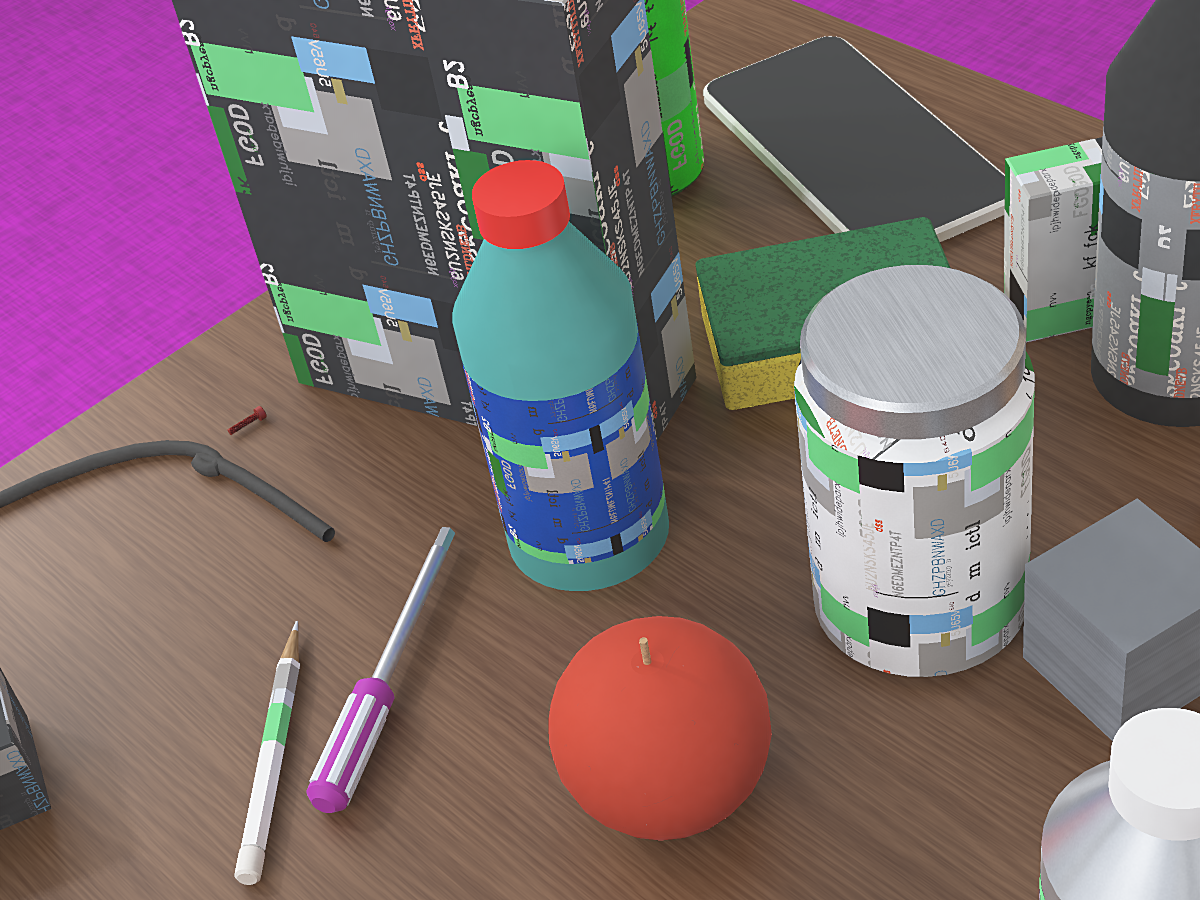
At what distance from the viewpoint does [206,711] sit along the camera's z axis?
27.06 inches

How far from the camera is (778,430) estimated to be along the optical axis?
2.462 ft

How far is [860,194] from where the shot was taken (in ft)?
2.75

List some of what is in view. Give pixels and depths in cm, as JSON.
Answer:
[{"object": "cube", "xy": [1117, 617], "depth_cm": 60.1}]

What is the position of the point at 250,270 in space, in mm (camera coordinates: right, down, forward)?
(-359, -184, 1969)

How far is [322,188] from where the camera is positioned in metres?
0.72

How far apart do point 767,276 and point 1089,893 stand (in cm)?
34.9

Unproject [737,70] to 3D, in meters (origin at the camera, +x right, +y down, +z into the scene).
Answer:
(0.066, -0.182, 0.920)

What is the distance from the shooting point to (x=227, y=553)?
2.439ft

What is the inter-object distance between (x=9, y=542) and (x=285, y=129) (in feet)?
0.67

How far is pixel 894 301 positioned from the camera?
600mm

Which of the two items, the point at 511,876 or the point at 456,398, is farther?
the point at 456,398

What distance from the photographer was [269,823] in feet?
2.11

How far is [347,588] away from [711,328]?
17.5 centimetres

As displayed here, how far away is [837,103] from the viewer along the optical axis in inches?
34.99

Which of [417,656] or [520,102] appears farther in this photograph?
[417,656]

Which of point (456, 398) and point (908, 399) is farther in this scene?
point (456, 398)

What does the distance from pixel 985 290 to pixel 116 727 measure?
1.119 feet
